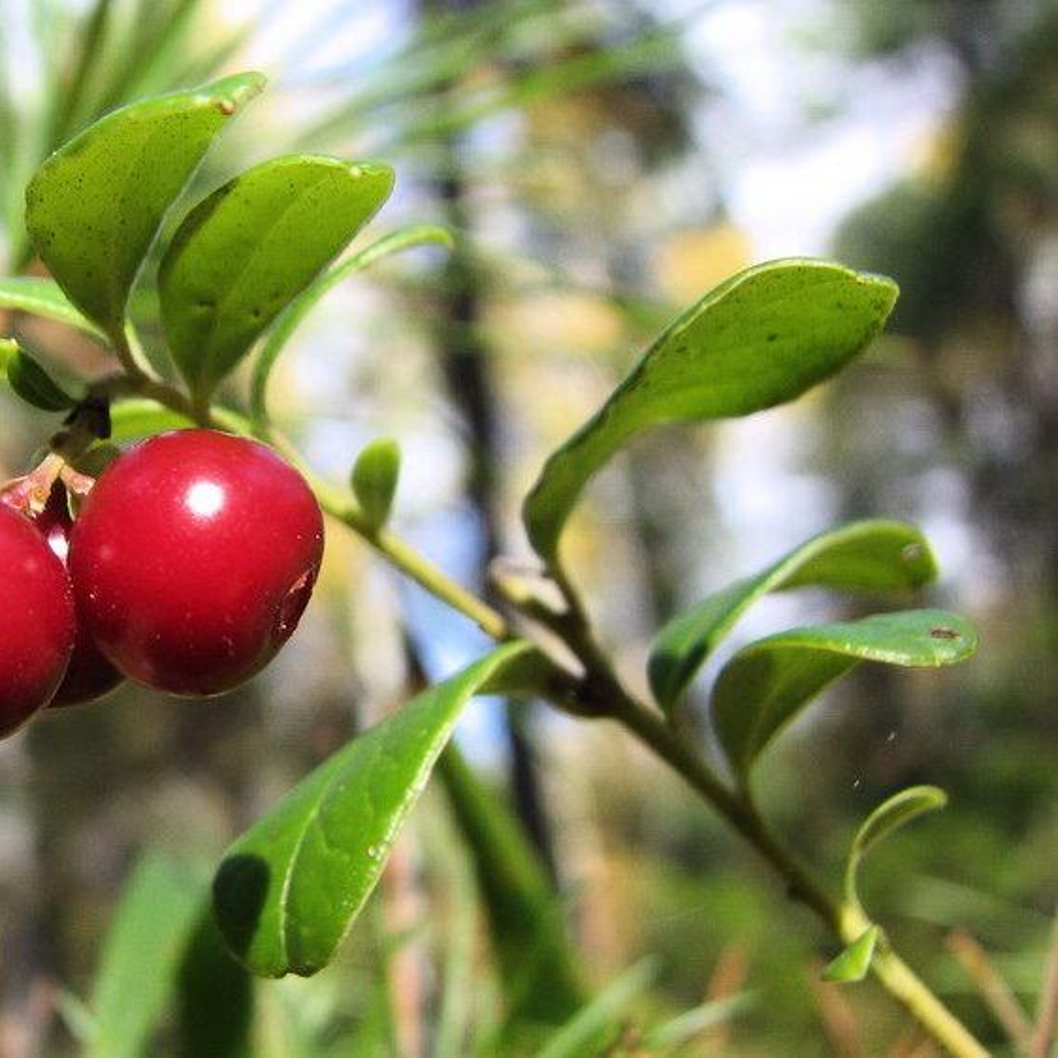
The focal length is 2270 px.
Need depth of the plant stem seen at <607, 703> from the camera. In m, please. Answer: ~0.077m
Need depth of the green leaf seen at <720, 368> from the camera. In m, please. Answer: ~0.075m
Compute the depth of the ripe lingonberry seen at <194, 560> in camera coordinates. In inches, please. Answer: ~2.6in
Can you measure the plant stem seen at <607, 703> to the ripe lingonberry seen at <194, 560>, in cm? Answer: ~1.8cm
